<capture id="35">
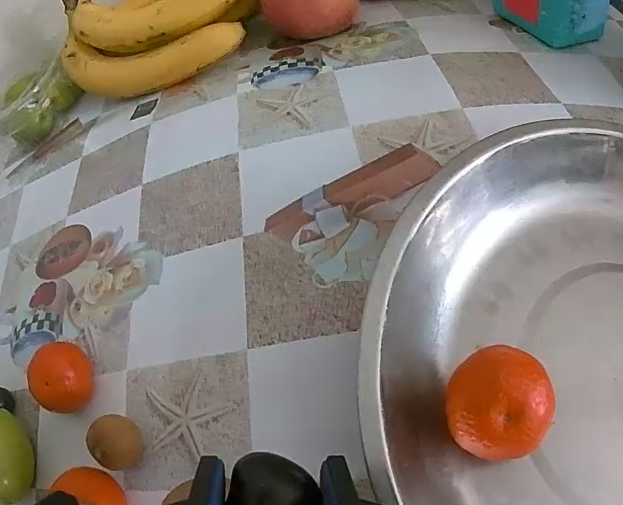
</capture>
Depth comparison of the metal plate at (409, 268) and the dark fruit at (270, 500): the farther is the metal plate.
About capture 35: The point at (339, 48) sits 29.8 cm from the camera.
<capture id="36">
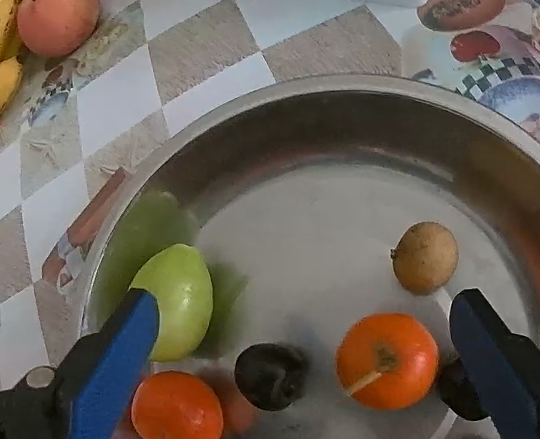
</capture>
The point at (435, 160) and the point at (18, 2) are 35.8 cm apart.
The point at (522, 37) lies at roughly 16.7 cm from the camera.
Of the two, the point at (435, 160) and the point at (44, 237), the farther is the point at (44, 237).
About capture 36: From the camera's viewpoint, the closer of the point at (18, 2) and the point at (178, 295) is the point at (178, 295).
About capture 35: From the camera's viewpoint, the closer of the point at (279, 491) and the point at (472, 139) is the point at (279, 491).
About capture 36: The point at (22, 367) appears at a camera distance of 23.2 cm.
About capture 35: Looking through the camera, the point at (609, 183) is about 18.0 cm away.
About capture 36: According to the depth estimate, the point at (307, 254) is 18.2 cm from the camera.
